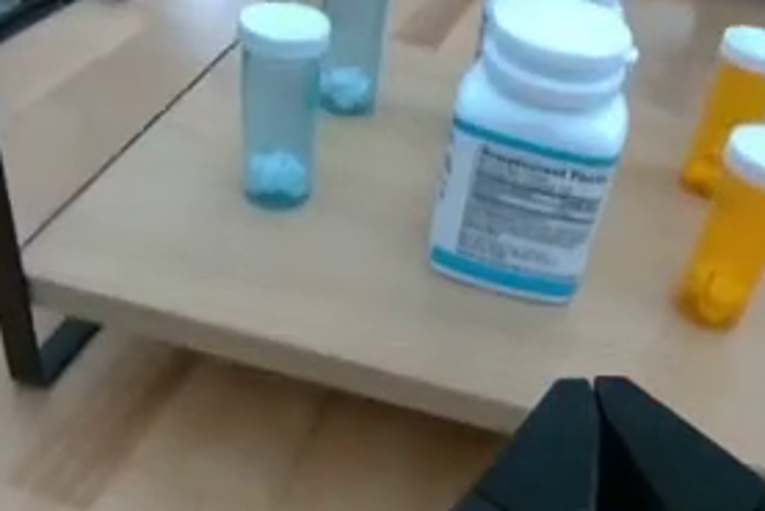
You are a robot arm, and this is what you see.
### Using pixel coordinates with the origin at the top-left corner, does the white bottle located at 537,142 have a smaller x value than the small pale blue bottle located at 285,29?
no

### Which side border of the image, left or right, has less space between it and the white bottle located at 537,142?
right

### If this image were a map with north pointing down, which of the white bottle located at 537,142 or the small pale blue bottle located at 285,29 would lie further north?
the white bottle

